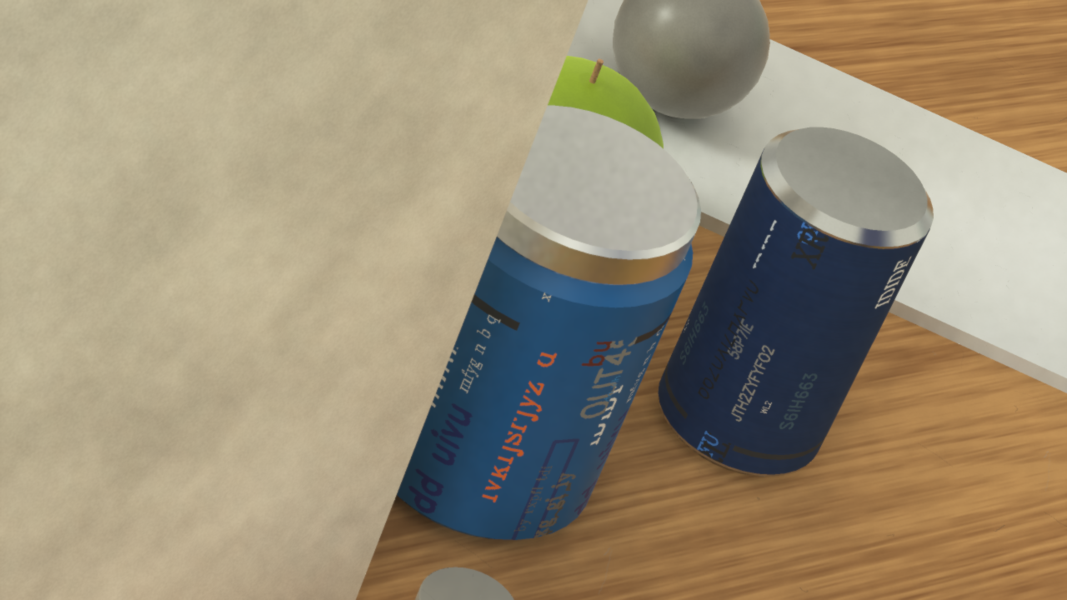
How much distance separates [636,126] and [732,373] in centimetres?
11.8

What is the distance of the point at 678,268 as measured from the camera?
39.08 inches

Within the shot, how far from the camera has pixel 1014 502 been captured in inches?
45.31

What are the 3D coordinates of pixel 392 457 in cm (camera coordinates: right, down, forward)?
(-4.5, 5.0, 94.4)

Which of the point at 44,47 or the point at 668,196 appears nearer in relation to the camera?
the point at 44,47

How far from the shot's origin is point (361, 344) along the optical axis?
2.887 ft

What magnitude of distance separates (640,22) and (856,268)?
0.225 metres

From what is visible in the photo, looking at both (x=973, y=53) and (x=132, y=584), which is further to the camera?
(x=973, y=53)

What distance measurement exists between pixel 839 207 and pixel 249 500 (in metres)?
0.263

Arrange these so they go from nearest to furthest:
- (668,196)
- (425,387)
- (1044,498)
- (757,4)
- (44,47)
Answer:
1. (44,47)
2. (425,387)
3. (668,196)
4. (1044,498)
5. (757,4)

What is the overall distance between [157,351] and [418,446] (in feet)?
0.768

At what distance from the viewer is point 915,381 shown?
1.191m

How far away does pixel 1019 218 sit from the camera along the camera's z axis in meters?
1.294

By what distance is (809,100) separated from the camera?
1.315 meters

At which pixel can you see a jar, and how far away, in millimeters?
(556, 331), 975 millimeters

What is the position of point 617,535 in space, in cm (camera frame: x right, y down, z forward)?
(3.0, 8.5, 106.5)

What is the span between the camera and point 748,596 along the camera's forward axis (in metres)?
1.062

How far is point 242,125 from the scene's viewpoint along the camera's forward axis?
0.757m
